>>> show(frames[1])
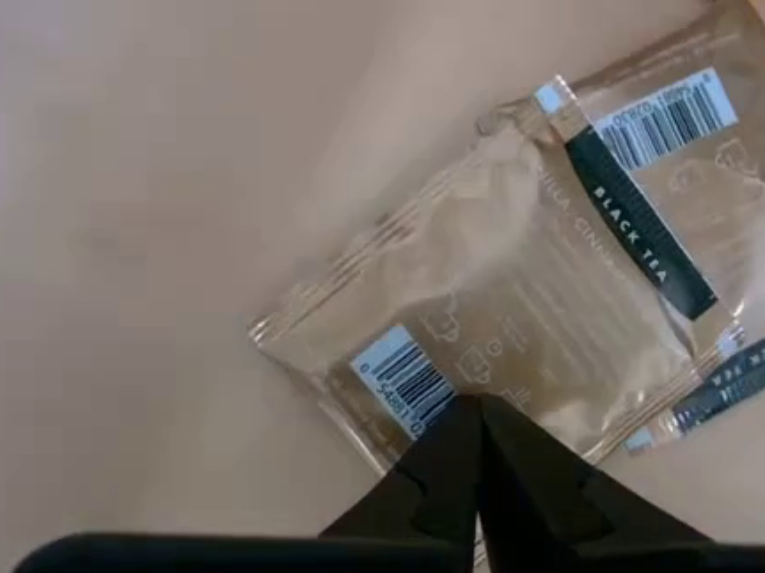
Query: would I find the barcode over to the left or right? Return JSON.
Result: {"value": "right"}
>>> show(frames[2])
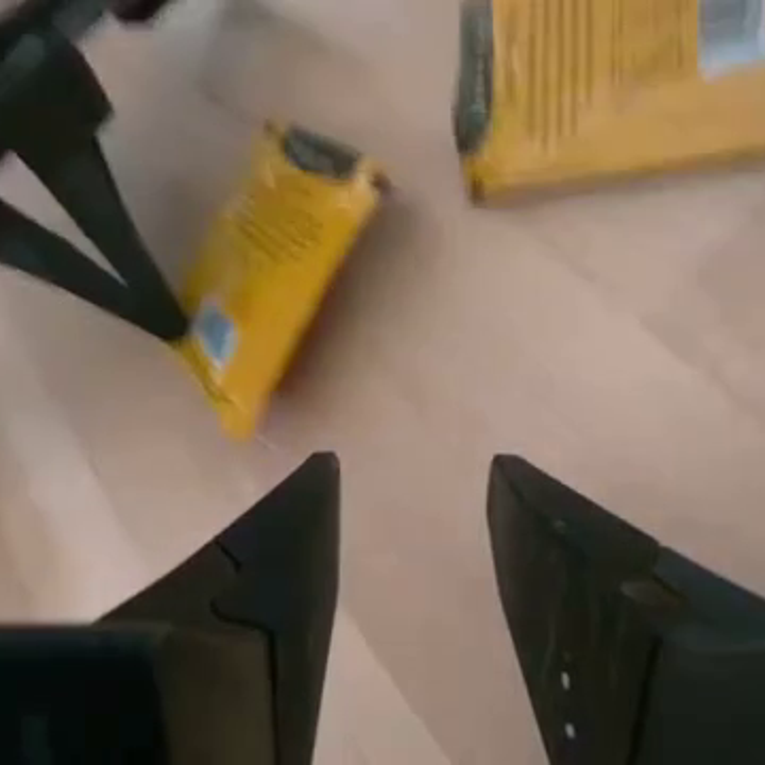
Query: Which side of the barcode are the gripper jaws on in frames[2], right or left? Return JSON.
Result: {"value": "left"}
